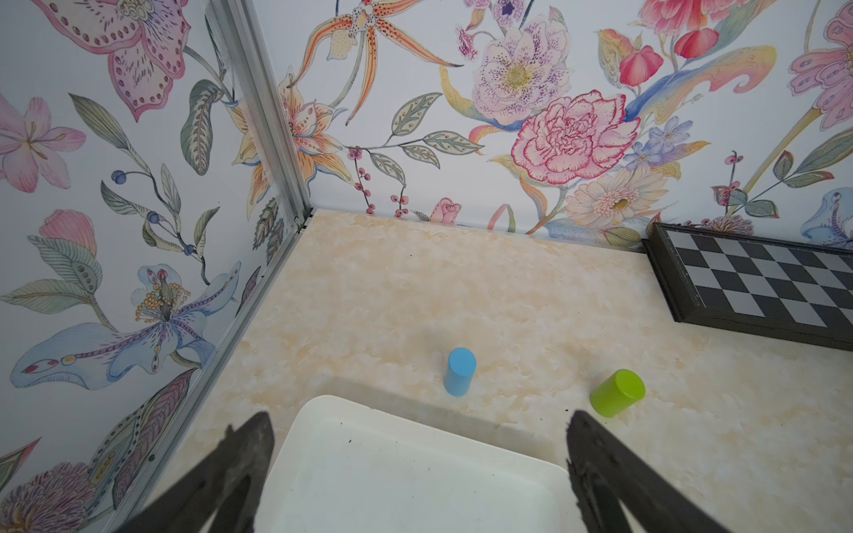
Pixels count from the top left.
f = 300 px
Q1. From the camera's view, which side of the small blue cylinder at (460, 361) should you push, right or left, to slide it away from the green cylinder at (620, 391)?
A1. Right.

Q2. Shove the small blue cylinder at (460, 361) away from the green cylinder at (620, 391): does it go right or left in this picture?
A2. Left.

